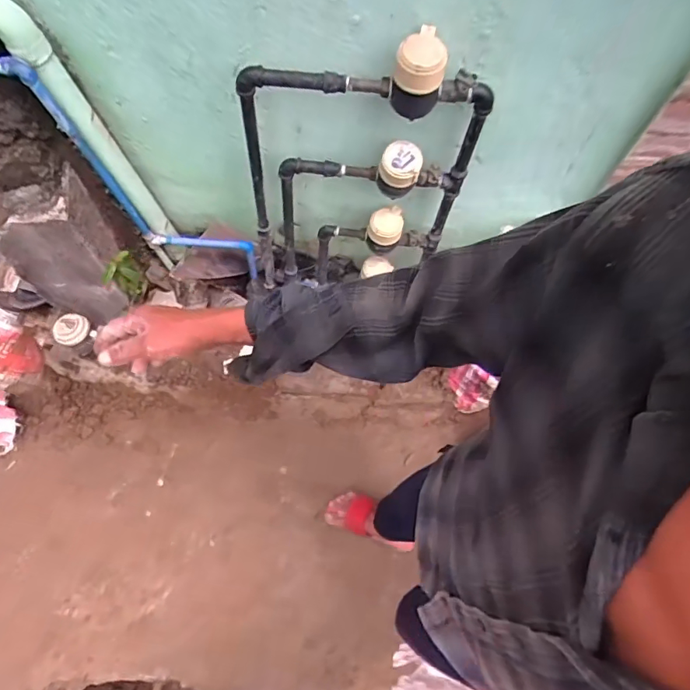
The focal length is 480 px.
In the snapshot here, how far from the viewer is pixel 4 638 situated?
132.1cm

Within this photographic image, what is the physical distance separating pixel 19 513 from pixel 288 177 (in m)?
1.307

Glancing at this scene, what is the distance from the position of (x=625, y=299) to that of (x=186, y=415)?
1.473 metres

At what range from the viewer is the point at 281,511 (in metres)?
1.478

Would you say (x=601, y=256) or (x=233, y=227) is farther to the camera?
(x=233, y=227)

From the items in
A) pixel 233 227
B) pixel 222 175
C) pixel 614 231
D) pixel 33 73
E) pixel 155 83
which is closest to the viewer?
pixel 614 231

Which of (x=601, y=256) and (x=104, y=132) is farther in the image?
(x=104, y=132)

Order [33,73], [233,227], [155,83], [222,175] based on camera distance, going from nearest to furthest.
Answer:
[33,73], [155,83], [222,175], [233,227]

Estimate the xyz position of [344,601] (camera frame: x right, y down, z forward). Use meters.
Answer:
(-0.003, 0.771, 1.441)

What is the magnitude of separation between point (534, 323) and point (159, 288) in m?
1.451

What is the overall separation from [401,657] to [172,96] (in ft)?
4.534

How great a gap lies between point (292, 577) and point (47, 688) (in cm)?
70.5

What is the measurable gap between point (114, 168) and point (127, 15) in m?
0.332

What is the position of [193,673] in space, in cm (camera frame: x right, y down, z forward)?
(-41.8, 90.3, 131.4)

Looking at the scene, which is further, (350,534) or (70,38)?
(350,534)

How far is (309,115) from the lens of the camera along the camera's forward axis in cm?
94.4

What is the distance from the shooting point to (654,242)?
0.237 m

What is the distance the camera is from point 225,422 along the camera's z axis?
152.5cm

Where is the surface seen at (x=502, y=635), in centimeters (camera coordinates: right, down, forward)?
(12.0, 22.2, 36.9)

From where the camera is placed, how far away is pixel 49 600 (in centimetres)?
136.5

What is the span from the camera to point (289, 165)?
40.91 inches

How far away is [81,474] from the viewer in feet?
4.877

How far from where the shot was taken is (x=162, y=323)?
527 mm
